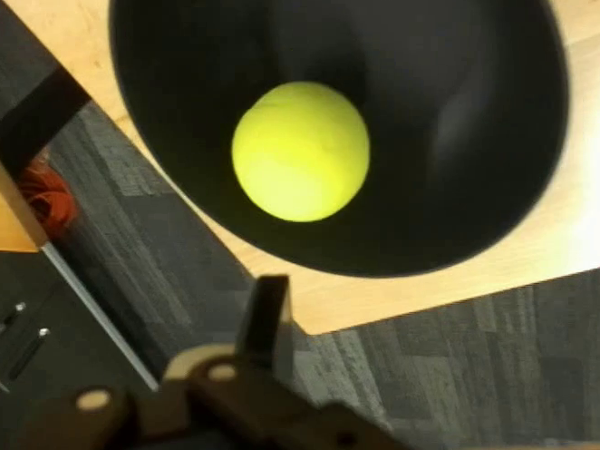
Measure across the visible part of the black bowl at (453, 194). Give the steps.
True span: about 17.0 cm
Edges: (129, 113), (567, 113)
Span in the image = 567 - 129 = 438 px
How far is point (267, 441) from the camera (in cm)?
9.1
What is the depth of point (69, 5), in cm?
32.2
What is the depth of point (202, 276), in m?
1.571
